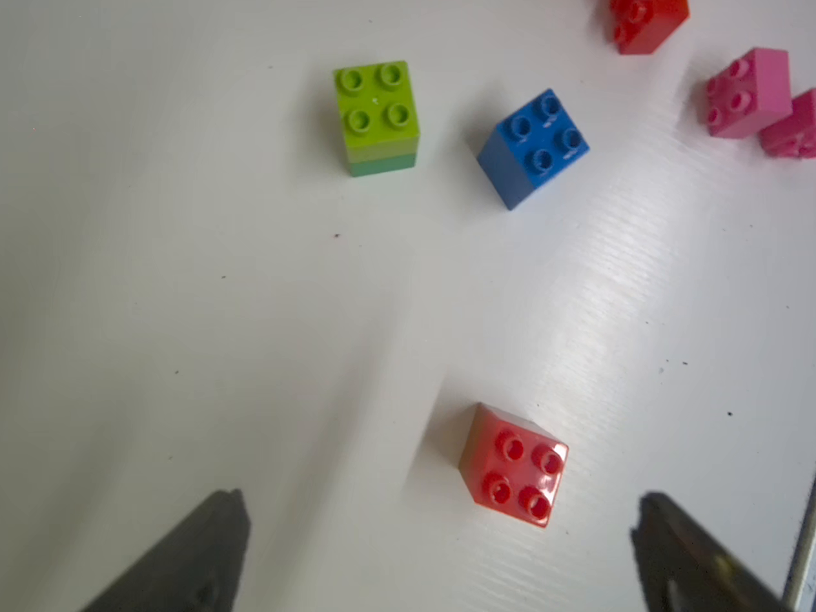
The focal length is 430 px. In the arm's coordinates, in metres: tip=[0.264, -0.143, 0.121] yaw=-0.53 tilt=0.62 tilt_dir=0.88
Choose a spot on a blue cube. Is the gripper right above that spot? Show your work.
Blue cube: at (534, 146)
Going straight down, the gripper lands at: (412, 418)
Offset right in the picture ≈ 0.050 m
Offset up in the picture ≈ 0.112 m
Picture right, in the arm's axes = (cos(yaw), sin(yaw)) = (cos(-0.53), sin(-0.53)) = (0.863, -0.506)
Picture up, in the arm's axes = (-sin(yaw), cos(yaw)) = (0.506, 0.863)
Move = offset right × picture right + offset up × picture up = 0.050 × (0.863, -0.506) + 0.112 × (0.506, 0.863) = (0.100, 0.071) m
New position = tip + move = (0.264, -0.143) + (0.100, 0.071) = (0.364, -0.072) m
Distance to move = √(0.100² + 0.071²) = 0.123 m
Lined up (within 0.02 m)? 0.123 ≥ 0.02, so no
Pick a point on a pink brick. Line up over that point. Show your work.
Pink brick: at (749, 91)
Going straight down, the gripper lands at: (412, 418)
Offset right in the picture ≈ 0.168 m
Offset up in the picture ≈ 0.149 m
Picture right, in the arm's axes = (cos(yaw), sin(yaw)) = (cos(-0.53), sin(-0.53)) = (0.863, -0.506)
Picture up, in the arm's axes = (-sin(yaw), cos(yaw)) = (0.506, 0.863)
Move = offset right × picture right + offset up × picture up = 0.168 × (0.863, -0.506) + 0.149 × (0.506, 0.863) = (0.220, 0.044) m
New position = tip + move = (0.264, -0.143) + (0.220, 0.044) = (0.484, -0.099) m
Distance to move = √(0.220² + 0.044²) = 0.224 m
Lined up already (within 0.02 m)? 0.224 ≥ 0.02, so no
